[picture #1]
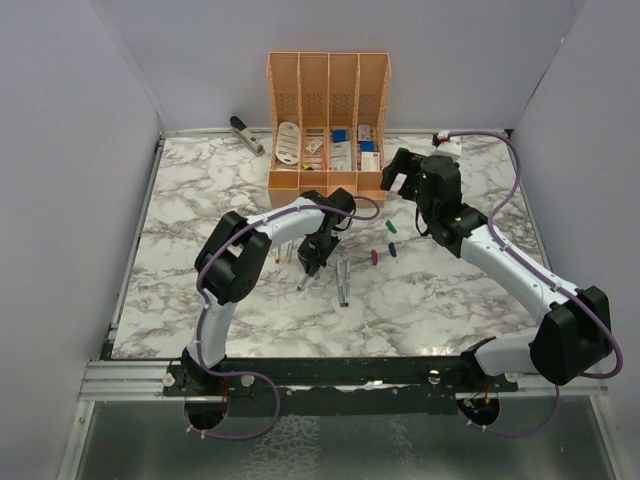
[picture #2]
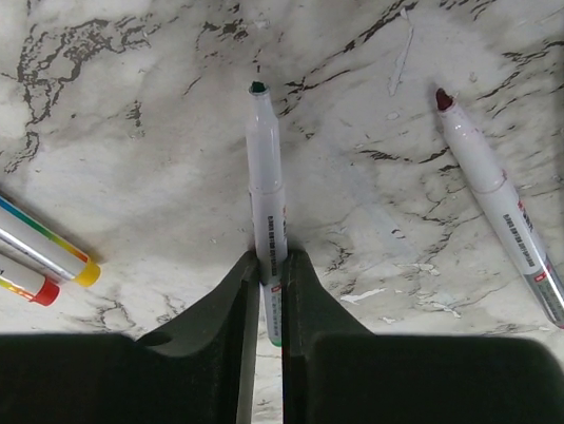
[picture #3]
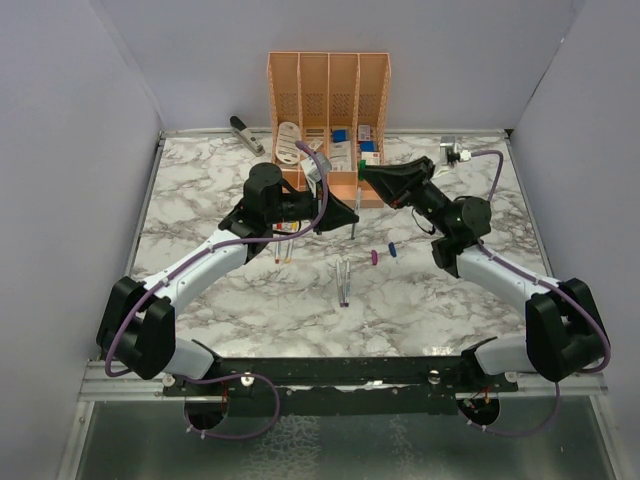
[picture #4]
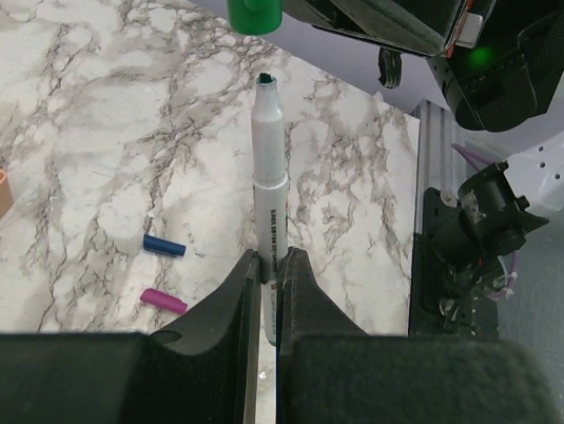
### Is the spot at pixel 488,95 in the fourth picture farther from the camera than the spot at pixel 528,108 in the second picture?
yep

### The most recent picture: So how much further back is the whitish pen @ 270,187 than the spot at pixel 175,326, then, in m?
0.029 m

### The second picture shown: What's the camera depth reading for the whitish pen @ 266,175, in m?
0.111 m

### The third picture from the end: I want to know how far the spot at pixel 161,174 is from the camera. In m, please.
0.120 m

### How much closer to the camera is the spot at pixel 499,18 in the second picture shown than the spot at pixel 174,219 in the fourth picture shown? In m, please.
0.352 m

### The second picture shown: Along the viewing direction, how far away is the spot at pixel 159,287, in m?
0.169 m

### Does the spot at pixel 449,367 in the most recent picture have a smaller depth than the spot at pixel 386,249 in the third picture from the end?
yep

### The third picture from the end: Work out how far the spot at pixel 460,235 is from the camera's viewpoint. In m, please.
0.136 m

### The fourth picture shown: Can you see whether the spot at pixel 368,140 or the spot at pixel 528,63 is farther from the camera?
the spot at pixel 368,140

